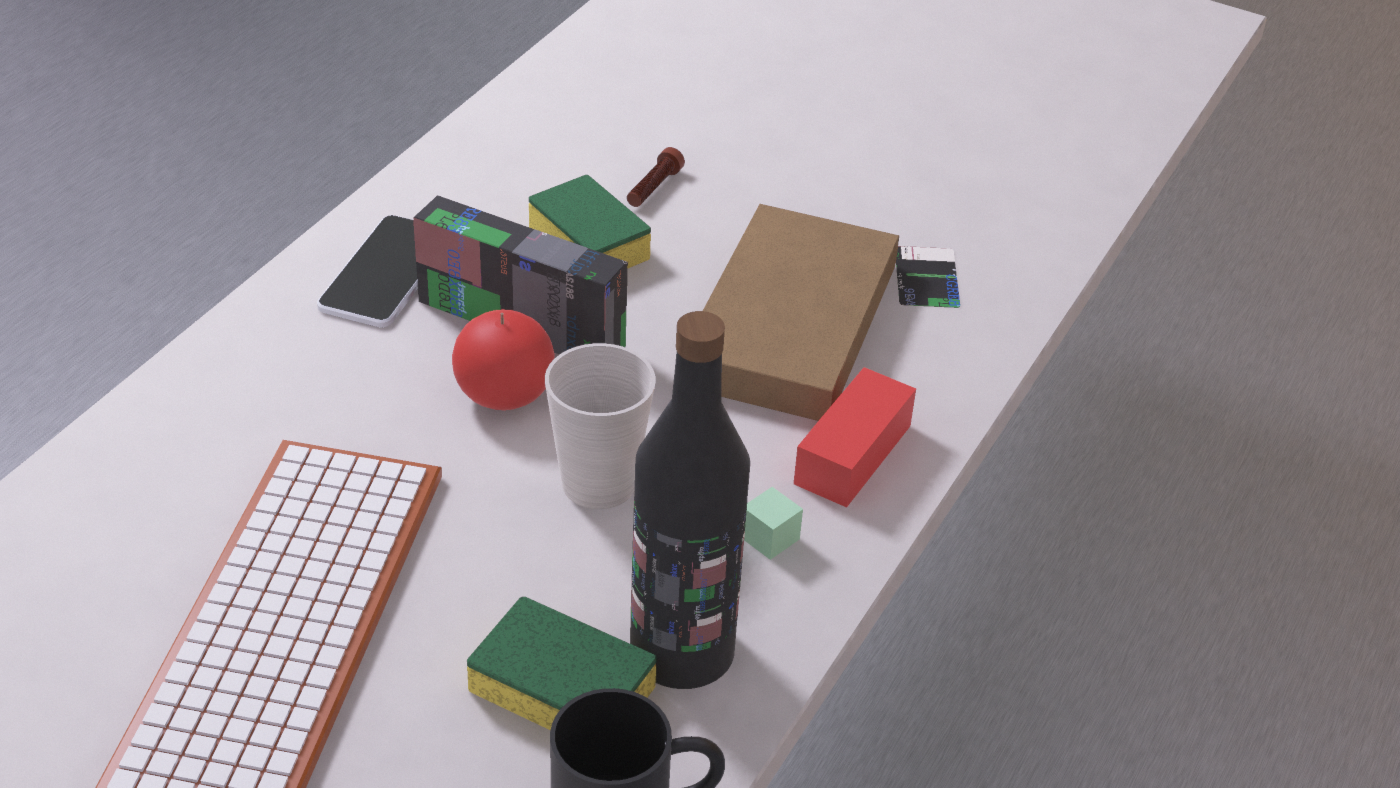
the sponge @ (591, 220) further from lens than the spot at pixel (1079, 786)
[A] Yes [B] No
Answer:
B
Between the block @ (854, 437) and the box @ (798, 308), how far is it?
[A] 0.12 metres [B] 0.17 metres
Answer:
B
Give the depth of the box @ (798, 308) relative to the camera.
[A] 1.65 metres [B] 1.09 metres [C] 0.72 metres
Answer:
A
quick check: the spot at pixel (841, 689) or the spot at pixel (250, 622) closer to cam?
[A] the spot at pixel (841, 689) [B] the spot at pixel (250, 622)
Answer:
B
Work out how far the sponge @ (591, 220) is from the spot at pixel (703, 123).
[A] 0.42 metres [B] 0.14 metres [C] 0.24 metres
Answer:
C
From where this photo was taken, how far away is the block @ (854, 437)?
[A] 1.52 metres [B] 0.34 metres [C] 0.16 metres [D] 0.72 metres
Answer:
A
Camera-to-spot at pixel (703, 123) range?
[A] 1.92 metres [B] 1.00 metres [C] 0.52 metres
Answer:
A
